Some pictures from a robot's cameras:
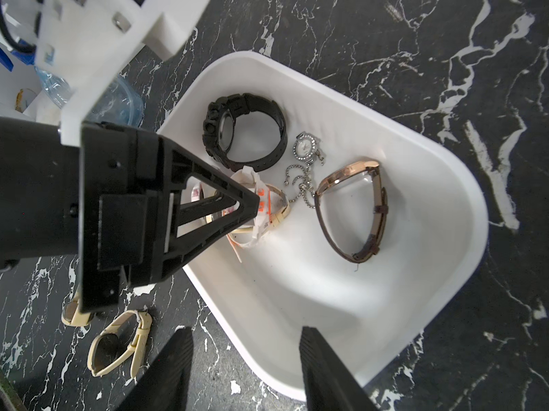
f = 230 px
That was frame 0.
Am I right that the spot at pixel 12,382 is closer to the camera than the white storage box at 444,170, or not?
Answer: No.
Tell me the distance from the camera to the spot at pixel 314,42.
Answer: 268 mm.
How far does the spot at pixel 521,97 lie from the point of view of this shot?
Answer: 195 mm.
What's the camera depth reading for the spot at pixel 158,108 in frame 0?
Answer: 330 mm.
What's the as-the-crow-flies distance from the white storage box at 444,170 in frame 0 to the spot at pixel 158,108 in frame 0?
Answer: 350 mm.
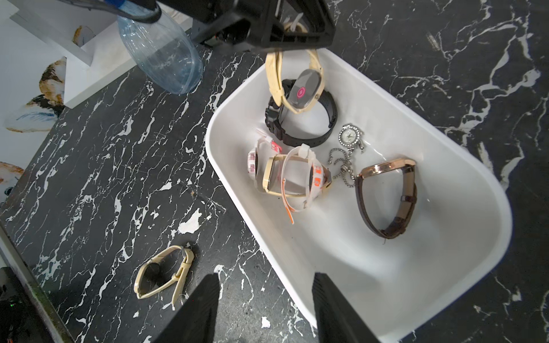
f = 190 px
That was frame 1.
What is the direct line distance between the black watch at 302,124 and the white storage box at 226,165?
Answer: 114 mm.
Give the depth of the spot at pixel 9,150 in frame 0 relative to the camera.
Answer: 69 mm.
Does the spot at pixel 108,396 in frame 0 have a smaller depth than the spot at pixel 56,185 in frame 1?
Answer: Yes.
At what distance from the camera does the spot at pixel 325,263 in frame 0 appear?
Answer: 205 mm.
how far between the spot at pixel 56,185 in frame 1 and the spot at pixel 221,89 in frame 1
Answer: 376 mm.
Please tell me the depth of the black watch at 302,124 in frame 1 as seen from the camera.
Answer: 256 mm.
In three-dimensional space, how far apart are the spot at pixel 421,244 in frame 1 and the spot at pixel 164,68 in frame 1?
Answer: 389 mm.
